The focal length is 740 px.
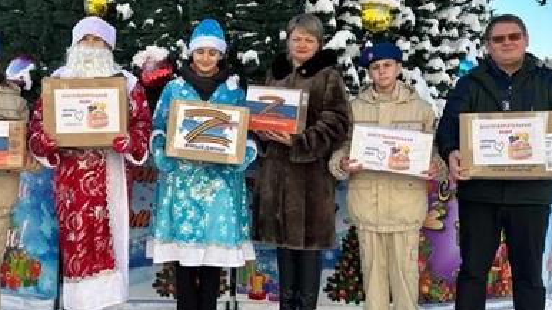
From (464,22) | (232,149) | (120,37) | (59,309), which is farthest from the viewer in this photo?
(464,22)

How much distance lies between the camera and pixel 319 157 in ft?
15.3

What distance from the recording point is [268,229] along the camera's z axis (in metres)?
4.83

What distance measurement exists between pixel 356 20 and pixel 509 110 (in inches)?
94.6

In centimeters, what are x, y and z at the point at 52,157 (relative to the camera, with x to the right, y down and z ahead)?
(-139, 2, 446)

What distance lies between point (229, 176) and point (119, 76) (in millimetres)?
965

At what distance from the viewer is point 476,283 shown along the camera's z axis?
4827 millimetres

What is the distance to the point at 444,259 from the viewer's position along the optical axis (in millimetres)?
5889

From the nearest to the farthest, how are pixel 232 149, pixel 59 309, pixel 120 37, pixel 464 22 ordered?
pixel 232 149 → pixel 59 309 → pixel 120 37 → pixel 464 22

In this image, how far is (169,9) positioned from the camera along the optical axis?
6251mm

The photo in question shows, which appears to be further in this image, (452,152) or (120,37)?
(120,37)

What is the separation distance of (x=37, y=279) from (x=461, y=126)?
3.35 metres

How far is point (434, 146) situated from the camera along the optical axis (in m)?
4.85

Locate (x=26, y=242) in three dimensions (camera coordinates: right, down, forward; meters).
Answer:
(-1.94, 0.68, 5.59)

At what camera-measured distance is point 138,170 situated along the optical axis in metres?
5.58

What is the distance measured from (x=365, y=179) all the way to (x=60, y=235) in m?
1.97

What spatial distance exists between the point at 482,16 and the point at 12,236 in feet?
22.8

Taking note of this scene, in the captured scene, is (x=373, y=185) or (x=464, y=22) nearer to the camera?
(x=373, y=185)

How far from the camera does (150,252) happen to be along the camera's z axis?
4974mm

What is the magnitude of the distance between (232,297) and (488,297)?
2.09 meters

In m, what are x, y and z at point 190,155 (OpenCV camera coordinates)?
(-0.52, 0.00, 4.48)

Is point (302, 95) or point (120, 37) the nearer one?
point (302, 95)

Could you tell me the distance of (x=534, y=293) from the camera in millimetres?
4740
